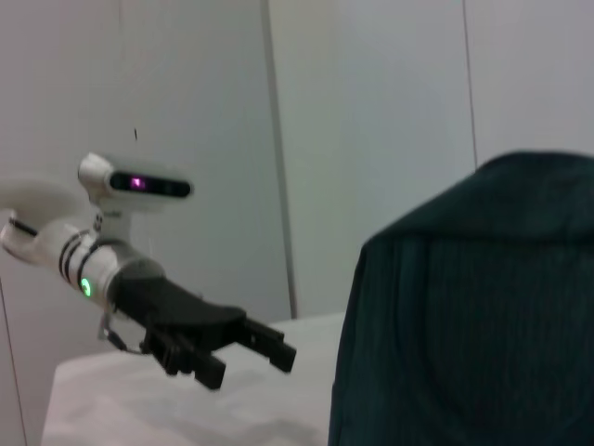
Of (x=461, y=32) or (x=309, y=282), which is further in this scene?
(x=309, y=282)

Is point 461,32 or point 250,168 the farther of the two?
point 250,168

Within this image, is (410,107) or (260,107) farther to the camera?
(260,107)

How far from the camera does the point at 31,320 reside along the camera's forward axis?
1349 millimetres

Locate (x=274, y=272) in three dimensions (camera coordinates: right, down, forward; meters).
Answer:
(-0.073, 0.122, 1.418)

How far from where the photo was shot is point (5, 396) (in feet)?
4.436

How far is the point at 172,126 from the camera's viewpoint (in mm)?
1370

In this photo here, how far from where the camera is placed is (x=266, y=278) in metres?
1.418

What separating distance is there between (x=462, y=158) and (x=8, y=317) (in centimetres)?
112.7

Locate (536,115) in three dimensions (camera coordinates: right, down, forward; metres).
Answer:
(0.255, -0.119, 0.619)

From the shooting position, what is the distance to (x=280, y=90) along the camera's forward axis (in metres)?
1.244

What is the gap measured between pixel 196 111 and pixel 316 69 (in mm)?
415

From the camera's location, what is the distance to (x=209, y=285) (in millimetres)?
1405

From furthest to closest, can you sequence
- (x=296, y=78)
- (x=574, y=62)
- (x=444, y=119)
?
(x=296, y=78) → (x=444, y=119) → (x=574, y=62)

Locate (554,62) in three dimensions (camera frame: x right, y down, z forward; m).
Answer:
(0.261, -0.168, 0.589)

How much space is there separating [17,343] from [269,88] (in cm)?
84.8

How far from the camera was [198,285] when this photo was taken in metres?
1.402

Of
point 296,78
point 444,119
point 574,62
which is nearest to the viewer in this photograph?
point 574,62

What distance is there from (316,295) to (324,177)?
27.5cm

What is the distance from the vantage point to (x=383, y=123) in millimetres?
884

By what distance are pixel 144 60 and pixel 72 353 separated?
0.724 m

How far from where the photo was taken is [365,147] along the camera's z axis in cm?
94.7

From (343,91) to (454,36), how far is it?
298 millimetres
